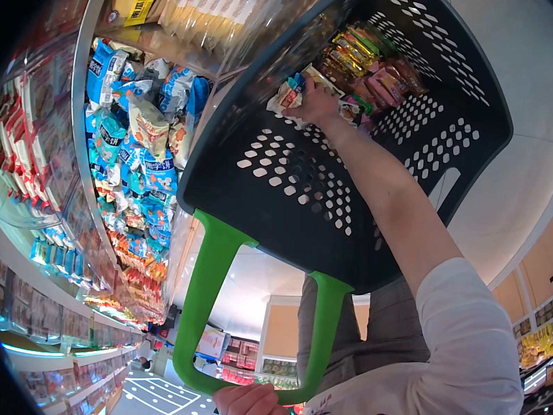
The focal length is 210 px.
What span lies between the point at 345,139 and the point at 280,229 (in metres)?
0.186

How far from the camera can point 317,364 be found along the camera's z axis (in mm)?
266

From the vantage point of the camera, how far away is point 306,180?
1.385 feet

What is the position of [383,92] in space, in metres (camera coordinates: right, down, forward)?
(0.315, -0.355, 0.517)

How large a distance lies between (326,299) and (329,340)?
71 millimetres

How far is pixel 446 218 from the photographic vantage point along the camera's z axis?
27.7cm

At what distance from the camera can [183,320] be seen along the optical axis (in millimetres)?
208

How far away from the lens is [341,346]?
15.84 inches

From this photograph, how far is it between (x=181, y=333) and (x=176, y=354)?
3.0 centimetres

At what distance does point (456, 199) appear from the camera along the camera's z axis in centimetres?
27.0

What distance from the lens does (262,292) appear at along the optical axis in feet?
6.677

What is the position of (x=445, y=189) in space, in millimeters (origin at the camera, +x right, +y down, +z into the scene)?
(303, -34, 294)

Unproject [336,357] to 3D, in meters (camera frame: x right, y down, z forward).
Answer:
(0.128, 0.345, 0.385)

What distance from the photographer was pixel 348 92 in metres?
0.500

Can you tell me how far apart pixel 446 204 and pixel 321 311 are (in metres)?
0.288

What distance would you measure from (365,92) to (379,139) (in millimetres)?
155

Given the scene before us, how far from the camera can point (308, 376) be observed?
0.258 metres
